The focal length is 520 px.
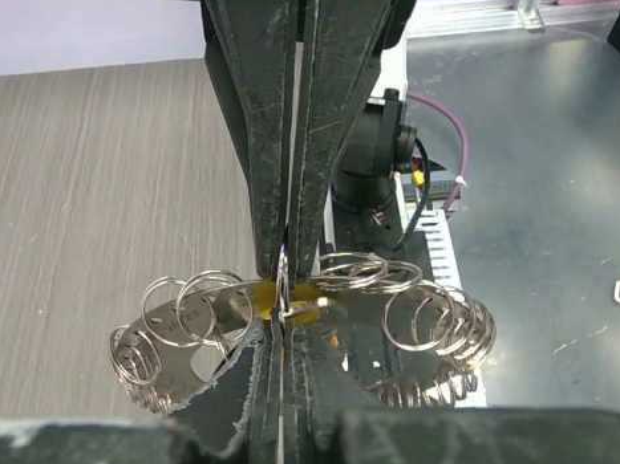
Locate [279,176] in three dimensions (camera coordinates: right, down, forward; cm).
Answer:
(-0.7, -1.3, 12.3)

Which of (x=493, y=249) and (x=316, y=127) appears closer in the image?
(x=316, y=127)

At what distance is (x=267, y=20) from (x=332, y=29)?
0.014 meters

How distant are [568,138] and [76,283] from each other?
0.564m

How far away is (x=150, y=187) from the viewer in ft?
1.974

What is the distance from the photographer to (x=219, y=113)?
66.1 cm

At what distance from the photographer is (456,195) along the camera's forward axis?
0.566m

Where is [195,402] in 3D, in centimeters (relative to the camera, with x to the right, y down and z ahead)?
(-1.9, 2.8, 8.3)

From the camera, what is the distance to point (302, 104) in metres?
0.118

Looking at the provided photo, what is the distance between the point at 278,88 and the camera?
0.115 m

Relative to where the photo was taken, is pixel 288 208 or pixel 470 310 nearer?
pixel 288 208

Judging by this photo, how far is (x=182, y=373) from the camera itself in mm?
170

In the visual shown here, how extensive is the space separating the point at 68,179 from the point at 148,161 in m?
0.097

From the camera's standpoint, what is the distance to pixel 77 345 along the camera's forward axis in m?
0.497

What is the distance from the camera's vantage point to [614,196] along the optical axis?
55.5 cm

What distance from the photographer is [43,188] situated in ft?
2.003

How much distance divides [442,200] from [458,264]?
0.258 ft

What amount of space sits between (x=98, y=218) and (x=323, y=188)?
517 mm

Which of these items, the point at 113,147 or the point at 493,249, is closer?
the point at 493,249

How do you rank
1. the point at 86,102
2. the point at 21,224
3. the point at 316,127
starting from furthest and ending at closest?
1. the point at 86,102
2. the point at 21,224
3. the point at 316,127

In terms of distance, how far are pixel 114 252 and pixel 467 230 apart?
1.228ft

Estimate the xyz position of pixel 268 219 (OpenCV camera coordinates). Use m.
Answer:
(-0.010, -0.003, 0.127)

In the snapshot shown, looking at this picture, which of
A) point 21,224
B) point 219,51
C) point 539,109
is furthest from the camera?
point 539,109
